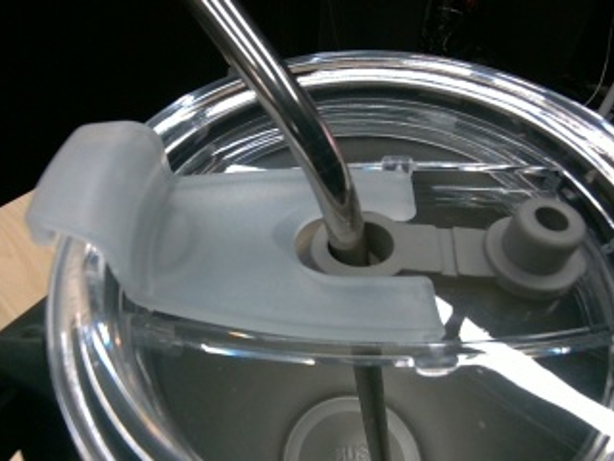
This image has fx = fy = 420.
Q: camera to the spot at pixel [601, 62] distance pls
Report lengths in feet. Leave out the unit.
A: 5.3
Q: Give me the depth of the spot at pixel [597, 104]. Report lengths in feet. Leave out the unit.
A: 5.3
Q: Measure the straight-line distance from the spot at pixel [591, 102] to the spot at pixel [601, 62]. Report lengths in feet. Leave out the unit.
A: 0.5
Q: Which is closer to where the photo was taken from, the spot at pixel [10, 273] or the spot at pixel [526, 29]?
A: spot at pixel [10, 273]
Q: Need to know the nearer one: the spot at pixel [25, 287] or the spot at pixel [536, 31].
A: spot at pixel [25, 287]
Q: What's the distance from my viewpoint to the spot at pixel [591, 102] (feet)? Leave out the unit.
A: 5.4
